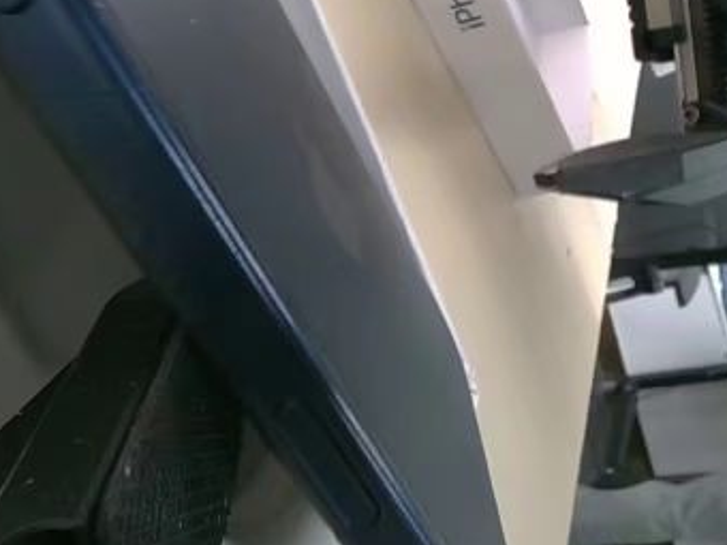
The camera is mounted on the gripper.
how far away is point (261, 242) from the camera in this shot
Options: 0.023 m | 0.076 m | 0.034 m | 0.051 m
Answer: 0.076 m
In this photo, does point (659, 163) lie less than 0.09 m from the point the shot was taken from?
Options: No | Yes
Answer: No
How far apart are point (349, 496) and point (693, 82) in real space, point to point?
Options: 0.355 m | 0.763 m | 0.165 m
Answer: 0.165 m
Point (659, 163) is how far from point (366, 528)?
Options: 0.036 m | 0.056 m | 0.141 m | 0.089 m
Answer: 0.141 m
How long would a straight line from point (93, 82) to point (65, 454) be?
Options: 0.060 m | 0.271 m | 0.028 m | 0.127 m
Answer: 0.028 m
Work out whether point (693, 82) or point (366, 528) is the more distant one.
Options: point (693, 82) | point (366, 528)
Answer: point (693, 82)
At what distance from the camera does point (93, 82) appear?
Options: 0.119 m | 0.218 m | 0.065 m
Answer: 0.065 m
